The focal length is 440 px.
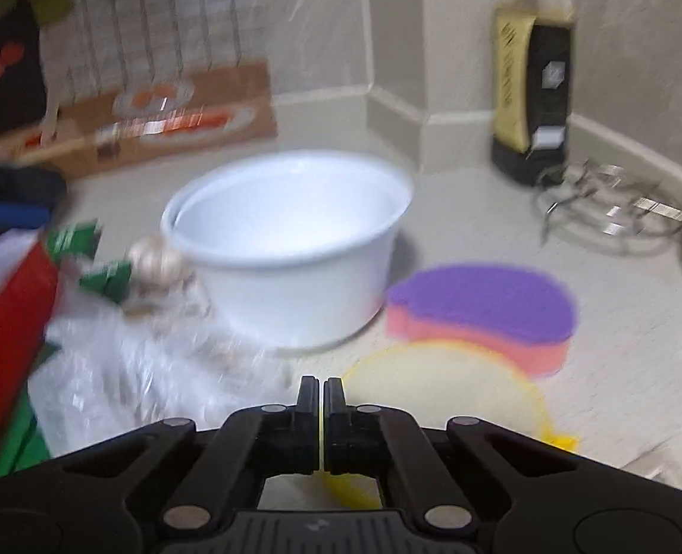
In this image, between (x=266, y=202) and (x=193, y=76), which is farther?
(x=193, y=76)

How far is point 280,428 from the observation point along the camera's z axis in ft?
0.315

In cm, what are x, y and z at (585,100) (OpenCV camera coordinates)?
(29.7, -21.2, 44.9)

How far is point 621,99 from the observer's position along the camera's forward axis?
1.285ft

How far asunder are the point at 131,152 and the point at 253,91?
19.7 centimetres

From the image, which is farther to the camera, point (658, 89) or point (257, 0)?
point (257, 0)

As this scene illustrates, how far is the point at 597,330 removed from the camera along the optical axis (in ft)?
0.839

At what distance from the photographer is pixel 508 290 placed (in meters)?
0.248

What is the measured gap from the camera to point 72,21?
455mm

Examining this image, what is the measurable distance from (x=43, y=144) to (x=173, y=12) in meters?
0.273

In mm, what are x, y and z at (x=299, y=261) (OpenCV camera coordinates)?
(-20, -7, 211)

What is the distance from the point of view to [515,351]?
0.220 m

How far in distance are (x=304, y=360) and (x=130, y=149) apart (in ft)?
1.585

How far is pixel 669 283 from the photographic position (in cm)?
28.8

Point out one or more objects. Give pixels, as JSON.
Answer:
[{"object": "bowl", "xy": [295, 242]}, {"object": "clear bag", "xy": [146, 385]}]

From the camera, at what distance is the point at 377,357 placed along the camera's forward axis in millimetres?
234

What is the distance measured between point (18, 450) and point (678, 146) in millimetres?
566

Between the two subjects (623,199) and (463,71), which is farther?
(463,71)
